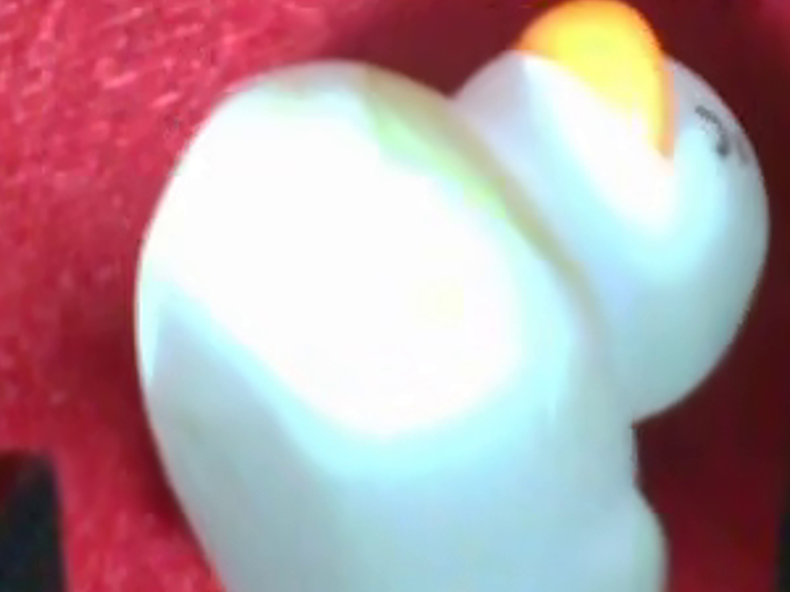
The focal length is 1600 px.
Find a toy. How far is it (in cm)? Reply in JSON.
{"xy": [417, 306], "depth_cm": 9.7}
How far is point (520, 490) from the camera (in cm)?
9.7
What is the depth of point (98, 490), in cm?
14.0
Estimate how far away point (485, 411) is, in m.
0.097
